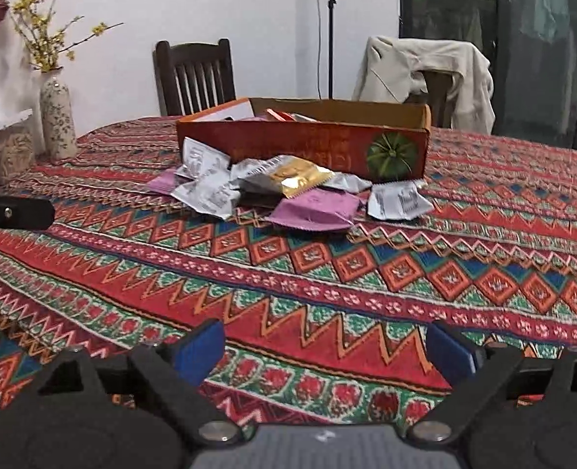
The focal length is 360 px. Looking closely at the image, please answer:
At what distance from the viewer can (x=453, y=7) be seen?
5.596ft

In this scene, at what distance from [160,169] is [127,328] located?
1.099 feet

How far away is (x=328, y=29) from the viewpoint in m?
1.600

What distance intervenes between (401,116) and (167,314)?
48.8 cm

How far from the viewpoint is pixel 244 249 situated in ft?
0.948

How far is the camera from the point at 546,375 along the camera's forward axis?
0.072 meters

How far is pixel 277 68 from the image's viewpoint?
69.07 inches

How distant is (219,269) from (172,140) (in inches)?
18.85

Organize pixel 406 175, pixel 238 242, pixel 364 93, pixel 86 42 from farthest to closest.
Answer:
pixel 364 93, pixel 86 42, pixel 406 175, pixel 238 242

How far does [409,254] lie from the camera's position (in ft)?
0.885

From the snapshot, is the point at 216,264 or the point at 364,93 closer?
the point at 216,264

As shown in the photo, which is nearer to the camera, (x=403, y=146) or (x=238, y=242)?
(x=238, y=242)

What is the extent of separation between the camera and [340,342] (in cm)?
19.3

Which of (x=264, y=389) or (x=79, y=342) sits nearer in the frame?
(x=264, y=389)

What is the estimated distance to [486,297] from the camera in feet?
0.705

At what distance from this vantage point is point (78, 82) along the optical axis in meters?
0.743

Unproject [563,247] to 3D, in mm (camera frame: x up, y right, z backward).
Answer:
(-11, 247, -261)

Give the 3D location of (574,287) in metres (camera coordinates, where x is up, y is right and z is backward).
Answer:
(-0.040, 0.215, -0.210)

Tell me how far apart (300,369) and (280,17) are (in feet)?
6.248

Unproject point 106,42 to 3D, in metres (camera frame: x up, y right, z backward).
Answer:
(0.507, -0.500, -0.789)

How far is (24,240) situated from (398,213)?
0.397 meters

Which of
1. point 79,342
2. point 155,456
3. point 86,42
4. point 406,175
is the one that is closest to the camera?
point 155,456

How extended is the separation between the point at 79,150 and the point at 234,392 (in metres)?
0.700
